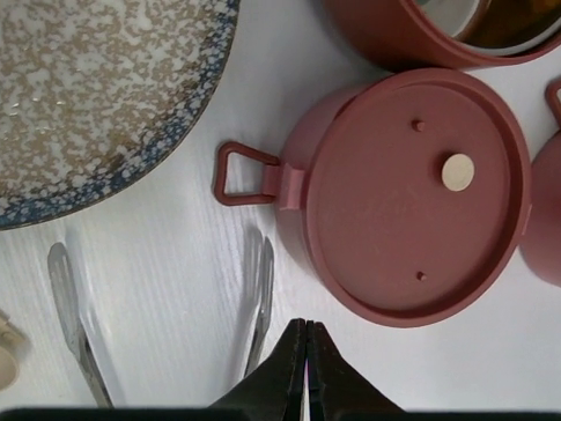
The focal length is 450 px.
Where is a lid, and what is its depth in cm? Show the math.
Pixel: (418, 199)
Edges: (417, 71), (417, 325)
Apparent size = 325 - 71 = 254 px
Actual size: about 14.2 cm
Depth = focal length * actual size / apparent size = 450 * 14.2 / 254 = 25.2 cm
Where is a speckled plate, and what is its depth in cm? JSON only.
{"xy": [73, 88], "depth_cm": 23.2}
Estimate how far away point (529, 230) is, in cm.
35.4
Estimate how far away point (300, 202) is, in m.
0.234
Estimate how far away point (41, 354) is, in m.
0.271
